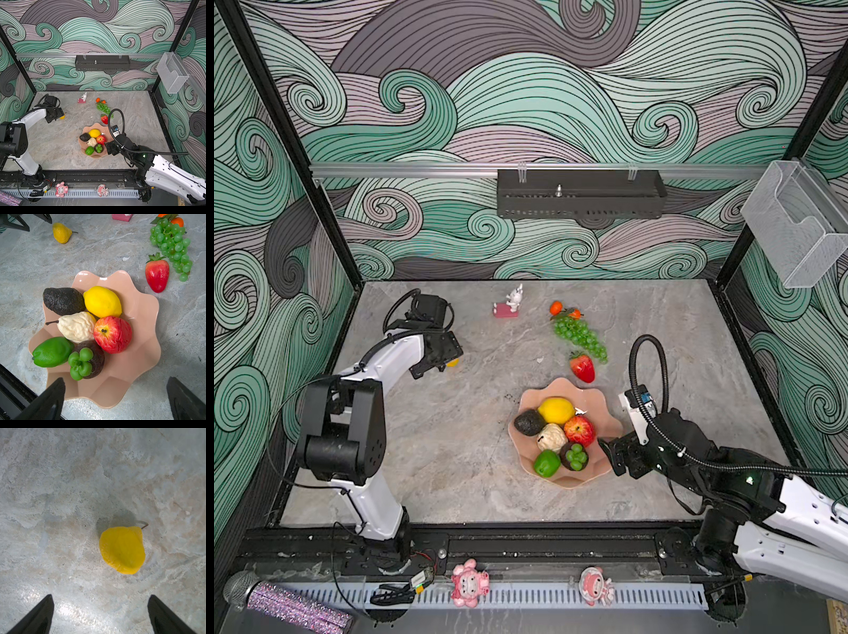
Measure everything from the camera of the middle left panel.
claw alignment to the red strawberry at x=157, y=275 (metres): right 0.102, up 0.044
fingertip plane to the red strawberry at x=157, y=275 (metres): 0.229
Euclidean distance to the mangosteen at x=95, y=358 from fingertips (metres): 0.106
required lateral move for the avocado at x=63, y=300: left
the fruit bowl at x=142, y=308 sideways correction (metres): right 0.059
